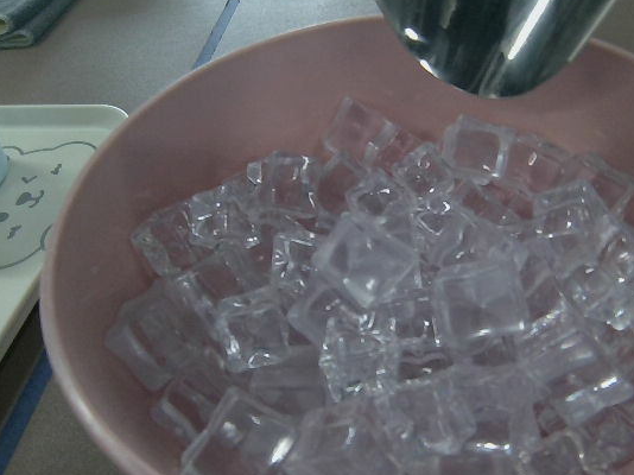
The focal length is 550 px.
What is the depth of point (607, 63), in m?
0.19
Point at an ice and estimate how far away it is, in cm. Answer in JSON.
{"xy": [230, 462], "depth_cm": 14.3}
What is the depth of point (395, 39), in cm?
22.0
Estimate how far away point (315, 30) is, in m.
0.22
